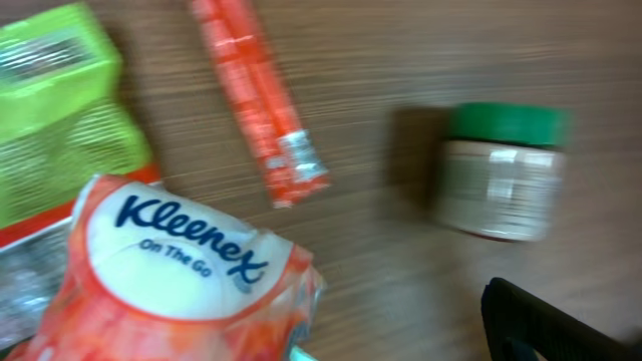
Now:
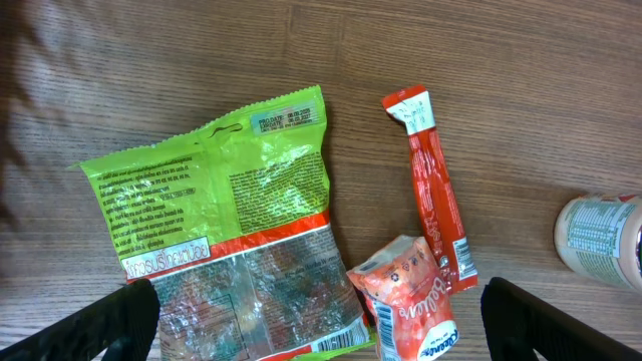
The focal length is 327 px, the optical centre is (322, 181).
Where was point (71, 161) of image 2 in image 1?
out of view
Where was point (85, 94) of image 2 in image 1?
out of view
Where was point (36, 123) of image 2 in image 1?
out of view
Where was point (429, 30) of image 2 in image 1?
out of view
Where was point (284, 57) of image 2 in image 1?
out of view
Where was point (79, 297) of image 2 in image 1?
out of view
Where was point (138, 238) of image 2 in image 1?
out of view
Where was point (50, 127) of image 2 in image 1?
out of view
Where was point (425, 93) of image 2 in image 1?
out of view
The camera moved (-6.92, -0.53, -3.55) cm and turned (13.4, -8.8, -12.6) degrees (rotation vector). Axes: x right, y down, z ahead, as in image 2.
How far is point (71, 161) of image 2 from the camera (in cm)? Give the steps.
In image 1: out of view, so can't triangulate
Estimated depth ~ 19.9 cm
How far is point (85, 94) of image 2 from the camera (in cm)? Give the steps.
In image 1: out of view, so can't triangulate
Estimated depth ~ 20.1 cm
